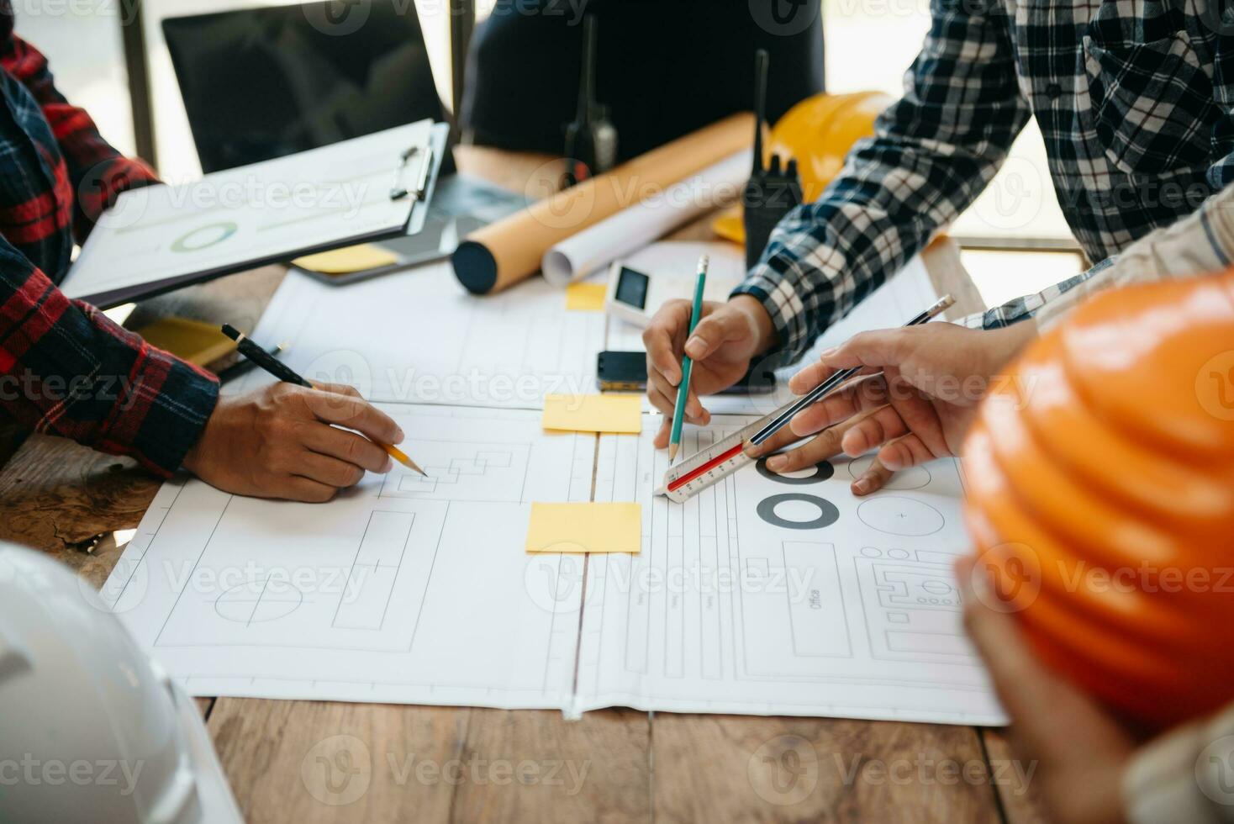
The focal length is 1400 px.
**Need depth of the clipboard from the camera. In cm, please. Tell me briefly.**
Looks like 117.4 cm.

**Say the depth of the cardboard tube. In cm, please. Tell me briefly.**
Its depth is about 136.7 cm.

**Is the separation between the small black device seen at 769,179 and the camera under 170 cm?**
Yes.

**Tell me which of the spot at pixel 526,514 and the spot at pixel 559,34 is more distant from the lens. Tell me briefly.**
The spot at pixel 559,34 is the farther one.

**i need the depth for the spot at pixel 1206,241
In cm, please. Tell me briefly.**
It's about 77.9 cm away.

